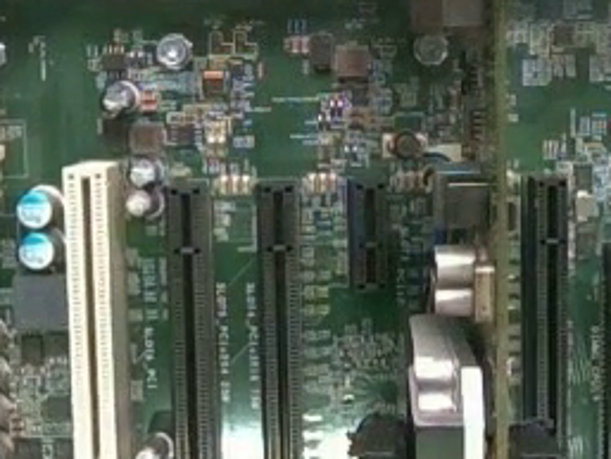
Query: Roughly how far is the gpu seen at [448, 407] from the motherboard seen at [331, 115] in the actual scene, in millimeters?
Result: ~92 mm
Query: depth of point [160, 307]
Measure in millimeters.
Result: ~227 mm
Query: Estimate the distance that separates point [583, 181] and point [381, 89]. Measure in millimeters.
Result: ~53 mm
Query: How far apart, point to point, are point [374, 186] and point [407, 55], in millimeters?
Result: ~32 mm
Query: The motherboard seen at [331, 115] vs the gpu seen at [448, 407]: is the first one nearer the camera? Answer yes or no.
Result: no
Query: Find the distance between point [559, 34] and the camera. Measure in millimeters.
Result: ~213 mm
Query: What's the z-distance of point [407, 55] from the camera, in millimeters?
Result: ~216 mm
